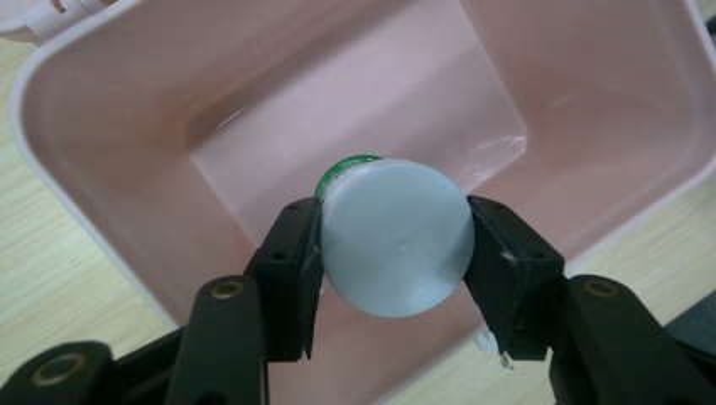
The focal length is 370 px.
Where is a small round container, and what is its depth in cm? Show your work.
Pixel: (395, 220)
Endpoints: (395, 159), (395, 316)
Span in the image = 316 - 159 = 157 px
Real span ≈ 4.1 cm
Distance from the camera = focal length * real span / span in the image = 370 * 4.1 / 157 = 9.7 cm
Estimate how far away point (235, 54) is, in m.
0.216
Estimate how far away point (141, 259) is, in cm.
12.3
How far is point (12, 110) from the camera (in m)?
0.105
